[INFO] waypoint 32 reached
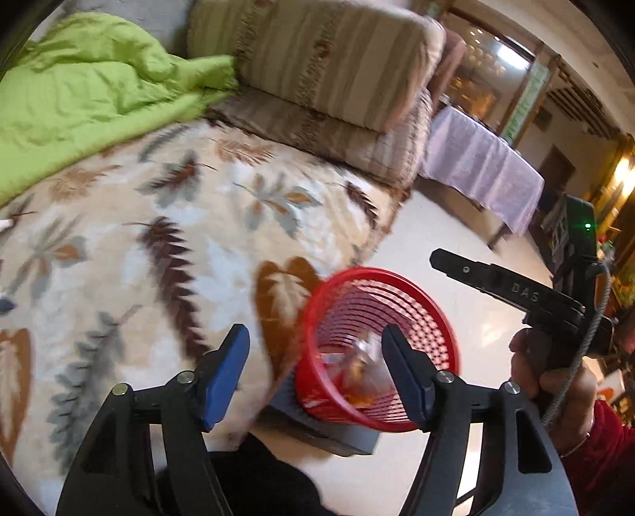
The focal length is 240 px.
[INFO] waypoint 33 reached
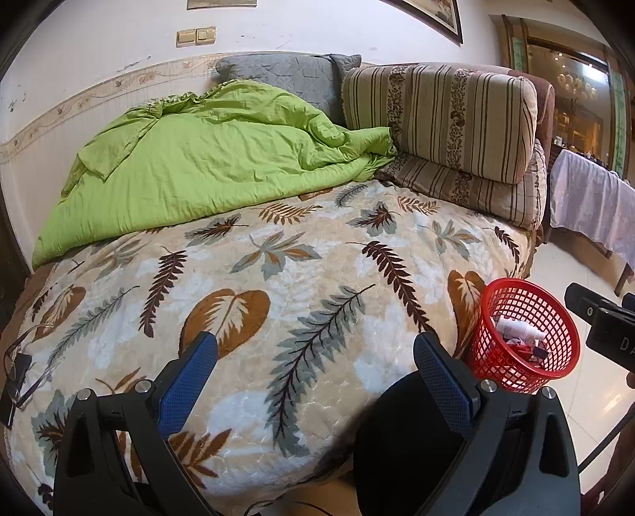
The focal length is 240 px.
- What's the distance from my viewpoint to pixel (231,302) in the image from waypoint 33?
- 0.329 meters
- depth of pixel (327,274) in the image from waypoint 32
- 0.320 meters
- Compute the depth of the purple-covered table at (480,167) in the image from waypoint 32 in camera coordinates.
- 1.361 meters
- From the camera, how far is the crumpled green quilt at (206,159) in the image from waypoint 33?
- 0.628 meters
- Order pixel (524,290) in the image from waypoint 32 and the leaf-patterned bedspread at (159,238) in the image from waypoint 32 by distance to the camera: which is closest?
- pixel (524,290) in the image from waypoint 32
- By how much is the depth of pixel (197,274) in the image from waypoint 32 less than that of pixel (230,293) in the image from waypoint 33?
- 0.108 meters
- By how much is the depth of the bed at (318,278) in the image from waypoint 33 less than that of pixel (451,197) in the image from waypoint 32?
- 1.675 meters
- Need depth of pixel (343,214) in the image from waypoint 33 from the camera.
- 0.574 meters
